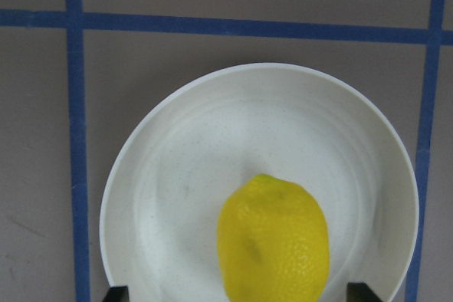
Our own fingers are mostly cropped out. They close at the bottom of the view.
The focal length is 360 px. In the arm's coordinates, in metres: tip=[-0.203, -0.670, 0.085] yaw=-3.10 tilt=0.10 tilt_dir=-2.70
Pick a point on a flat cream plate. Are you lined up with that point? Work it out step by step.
Flat cream plate: at (177, 211)
Spot straight below the gripper: (225, 266)
Offset right in the image ≈ -0.026 m
Offset up in the image ≈ 0.022 m
Image right, in the arm's axes = (cos(yaw), sin(yaw)) = (cos(-3.10), sin(-3.10)) = (-0.999, -0.042)
Image up, in the arm's axes = (-sin(yaw), cos(yaw)) = (0.042, -0.999)
Move = offset right × image right + offset up × image up = -0.026 × (-0.999, -0.042) + 0.022 × (0.042, -0.999) = (0.027, -0.021) m
Target = tip + move = (-0.203, -0.670) + (0.027, -0.021) = (-0.176, -0.691) m
Distance to move = √(0.027² + (-0.021)²) = 0.034 m
Lined up (within 0.02 m)? 0.034 ≥ 0.02, so no
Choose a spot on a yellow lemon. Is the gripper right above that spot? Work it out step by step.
Yellow lemon: at (272, 248)
Spot straight below the gripper: (225, 266)
Offset right in the image ≈ 0.022 m
Offset up in the image ≈ 0.013 m
Image right, in the arm's axes = (cos(yaw), sin(yaw)) = (cos(-3.10), sin(-3.10)) = (-0.999, -0.042)
Image up, in the arm's axes = (-sin(yaw), cos(yaw)) = (0.042, -0.999)
Move = offset right × image right + offset up × image up = 0.022 × (-0.999, -0.042) + 0.013 × (0.042, -0.999) = (-0.021, -0.014) m
Target = tip + move = (-0.203, -0.670) + (-0.021, -0.014) = (-0.224, -0.684) m
Distance to move = √((-0.021)² + (-0.014)²) = 0.025 m
Lined up (within 0.02 m)? 0.025 ≥ 0.02, so no
